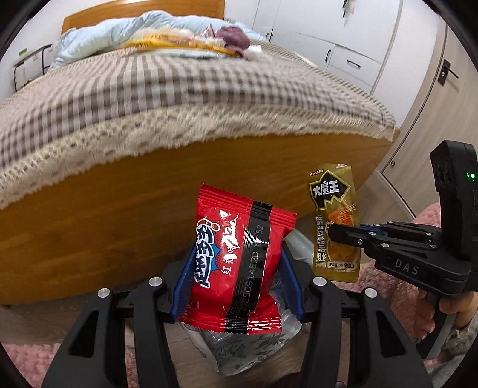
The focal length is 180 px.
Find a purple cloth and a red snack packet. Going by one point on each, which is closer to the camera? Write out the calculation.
Purple cloth: at (233, 42), depth ≈ 25.8 cm
Red snack packet: at (239, 232), depth ≈ 11.0 cm
Compare the depths: 11.0 < 25.8
Closer: red snack packet
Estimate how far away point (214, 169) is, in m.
0.205
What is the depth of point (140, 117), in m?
0.126
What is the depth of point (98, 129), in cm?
11.2
